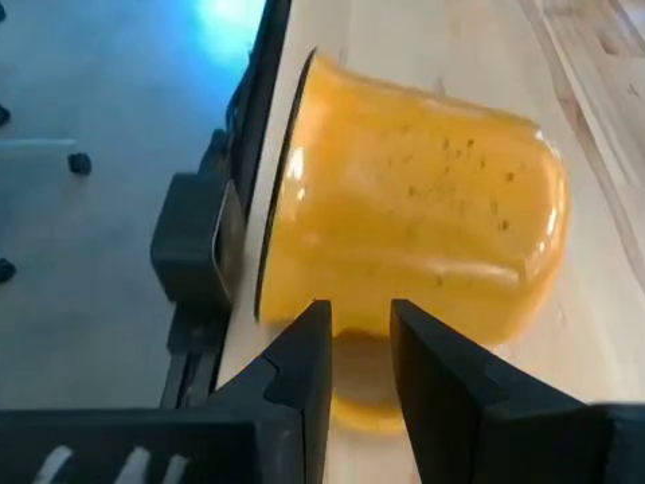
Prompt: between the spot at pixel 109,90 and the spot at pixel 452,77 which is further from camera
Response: The spot at pixel 109,90

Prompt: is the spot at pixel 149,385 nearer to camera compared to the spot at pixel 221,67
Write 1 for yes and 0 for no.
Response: 1

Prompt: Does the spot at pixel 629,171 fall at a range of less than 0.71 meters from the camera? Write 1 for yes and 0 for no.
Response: 1

